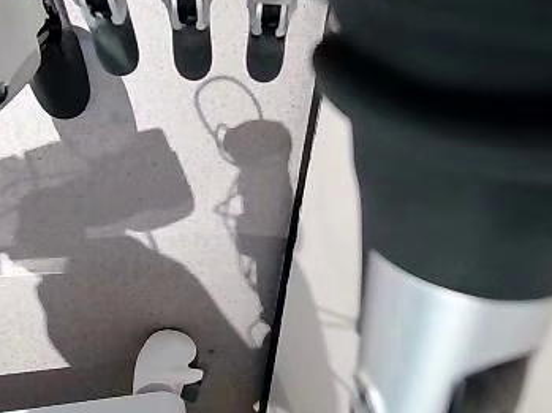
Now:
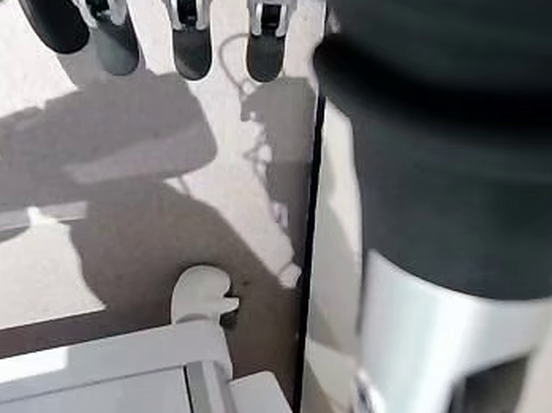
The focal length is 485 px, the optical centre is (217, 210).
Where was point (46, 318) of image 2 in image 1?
[5, 372]
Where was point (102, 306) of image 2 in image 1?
[64, 364]
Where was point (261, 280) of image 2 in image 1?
[227, 349]
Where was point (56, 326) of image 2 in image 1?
[14, 382]
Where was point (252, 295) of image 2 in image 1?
[216, 364]
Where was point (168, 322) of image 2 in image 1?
[129, 390]
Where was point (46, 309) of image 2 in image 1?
[6, 362]
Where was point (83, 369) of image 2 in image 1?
out of view
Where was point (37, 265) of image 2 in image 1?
[2, 317]
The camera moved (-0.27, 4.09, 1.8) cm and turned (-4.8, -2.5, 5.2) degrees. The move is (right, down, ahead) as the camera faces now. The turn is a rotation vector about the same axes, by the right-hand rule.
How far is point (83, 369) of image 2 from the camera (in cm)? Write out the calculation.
Same point in image 1: out of view, so can't triangulate
Depth by eye ≈ 61.9 cm
